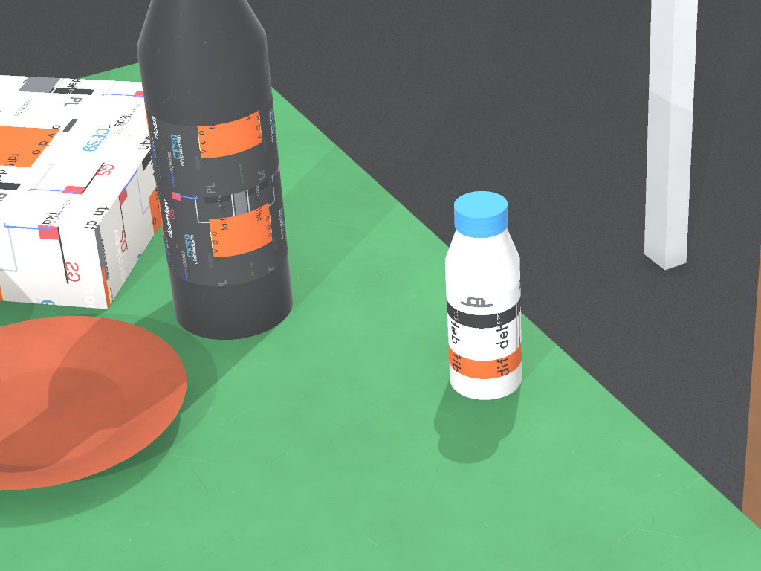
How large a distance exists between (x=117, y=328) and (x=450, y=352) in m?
0.212

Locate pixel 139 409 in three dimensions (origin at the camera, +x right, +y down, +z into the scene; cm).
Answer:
(-14.1, 7.2, 102.6)

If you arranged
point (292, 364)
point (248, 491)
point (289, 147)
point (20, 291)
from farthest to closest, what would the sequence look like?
1. point (289, 147)
2. point (20, 291)
3. point (292, 364)
4. point (248, 491)

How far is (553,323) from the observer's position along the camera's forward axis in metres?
2.681

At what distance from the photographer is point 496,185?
10.001 feet

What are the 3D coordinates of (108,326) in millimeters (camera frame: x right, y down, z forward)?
(-169, 26, 1088)

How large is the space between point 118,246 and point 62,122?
13.3cm

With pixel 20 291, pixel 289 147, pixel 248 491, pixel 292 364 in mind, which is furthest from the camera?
pixel 289 147

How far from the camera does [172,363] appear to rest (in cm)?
105.0

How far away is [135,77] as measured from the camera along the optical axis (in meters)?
1.423

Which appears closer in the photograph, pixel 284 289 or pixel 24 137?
pixel 284 289

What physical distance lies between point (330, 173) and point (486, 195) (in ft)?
0.972

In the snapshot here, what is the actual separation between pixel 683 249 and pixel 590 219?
0.207m

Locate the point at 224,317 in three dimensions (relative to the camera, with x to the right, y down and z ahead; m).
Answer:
(-0.096, 0.020, 1.089)

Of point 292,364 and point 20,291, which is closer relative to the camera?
point 292,364

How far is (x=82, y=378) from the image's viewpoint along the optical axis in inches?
41.85

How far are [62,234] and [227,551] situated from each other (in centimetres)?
27.6

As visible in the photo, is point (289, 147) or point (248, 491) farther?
point (289, 147)

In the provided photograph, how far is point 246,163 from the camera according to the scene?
1.038 m

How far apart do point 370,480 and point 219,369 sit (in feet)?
0.479

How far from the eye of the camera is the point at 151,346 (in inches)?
42.02

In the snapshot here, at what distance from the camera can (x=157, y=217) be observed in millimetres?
1215

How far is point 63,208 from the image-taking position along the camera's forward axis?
112.6cm
